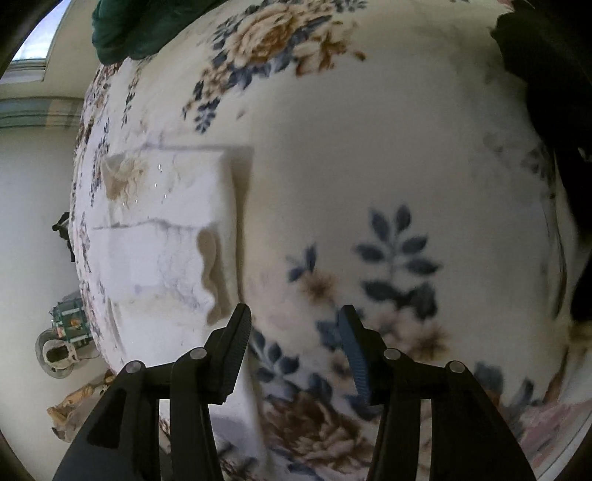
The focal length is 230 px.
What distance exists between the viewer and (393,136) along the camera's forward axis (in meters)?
0.15

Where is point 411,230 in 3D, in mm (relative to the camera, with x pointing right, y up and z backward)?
(91, 14, -160)

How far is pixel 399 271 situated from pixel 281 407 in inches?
8.61

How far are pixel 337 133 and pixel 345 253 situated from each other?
0.10 meters

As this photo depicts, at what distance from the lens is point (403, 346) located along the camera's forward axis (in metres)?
0.17

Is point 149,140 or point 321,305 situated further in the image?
point 149,140

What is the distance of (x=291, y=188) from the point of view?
201mm

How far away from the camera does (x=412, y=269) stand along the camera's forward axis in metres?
0.16

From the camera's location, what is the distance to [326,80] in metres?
0.17

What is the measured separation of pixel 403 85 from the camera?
14.0cm

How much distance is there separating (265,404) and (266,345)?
0.319ft

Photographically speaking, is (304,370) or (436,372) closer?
(436,372)

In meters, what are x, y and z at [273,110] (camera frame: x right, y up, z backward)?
(-0.021, 0.137, -0.196)

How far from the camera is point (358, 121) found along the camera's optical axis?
16.4cm

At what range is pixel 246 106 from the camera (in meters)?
0.21

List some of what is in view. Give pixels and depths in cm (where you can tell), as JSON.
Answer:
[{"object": "dark garment", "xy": [125, 29]}, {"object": "blanket", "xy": [370, 147], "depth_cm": 16.4}, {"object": "sweater", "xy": [162, 236]}]

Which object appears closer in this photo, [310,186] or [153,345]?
[310,186]

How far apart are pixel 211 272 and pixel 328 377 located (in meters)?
0.17
